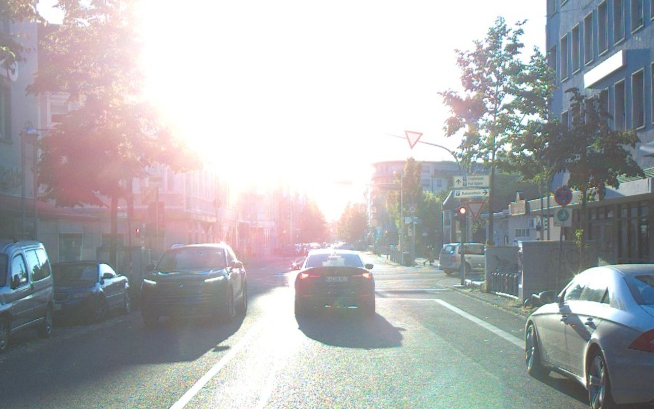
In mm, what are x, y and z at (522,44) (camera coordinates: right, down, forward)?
(6842, -5356, 31299)

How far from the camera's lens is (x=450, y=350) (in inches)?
530

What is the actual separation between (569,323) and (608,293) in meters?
0.92

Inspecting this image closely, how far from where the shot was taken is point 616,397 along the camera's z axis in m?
7.90

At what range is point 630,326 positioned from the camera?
25.6 ft

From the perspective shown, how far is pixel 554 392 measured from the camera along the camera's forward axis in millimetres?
9578

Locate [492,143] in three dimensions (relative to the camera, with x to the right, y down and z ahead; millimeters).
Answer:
(5856, -2044, 31479)

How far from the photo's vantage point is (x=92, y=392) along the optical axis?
32.5 feet

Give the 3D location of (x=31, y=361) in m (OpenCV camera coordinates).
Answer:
(-4.34, 2.20, 13.29)

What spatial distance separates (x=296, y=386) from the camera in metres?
9.77

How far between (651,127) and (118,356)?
19.8 metres

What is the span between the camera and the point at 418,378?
1041 centimetres

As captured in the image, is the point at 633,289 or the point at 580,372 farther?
the point at 580,372

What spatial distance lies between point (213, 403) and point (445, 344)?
6.17m

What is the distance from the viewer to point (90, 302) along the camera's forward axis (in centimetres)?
1981

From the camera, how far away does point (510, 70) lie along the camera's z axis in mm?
30452

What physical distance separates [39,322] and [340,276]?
6704 mm

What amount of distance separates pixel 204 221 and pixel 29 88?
40000mm

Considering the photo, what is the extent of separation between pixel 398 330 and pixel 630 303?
909 centimetres

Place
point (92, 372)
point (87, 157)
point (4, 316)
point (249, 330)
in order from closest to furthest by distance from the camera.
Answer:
1. point (92, 372)
2. point (4, 316)
3. point (249, 330)
4. point (87, 157)

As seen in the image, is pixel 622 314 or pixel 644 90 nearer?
pixel 622 314

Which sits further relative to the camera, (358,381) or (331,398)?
(358,381)

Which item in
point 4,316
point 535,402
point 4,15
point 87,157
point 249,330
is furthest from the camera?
point 87,157
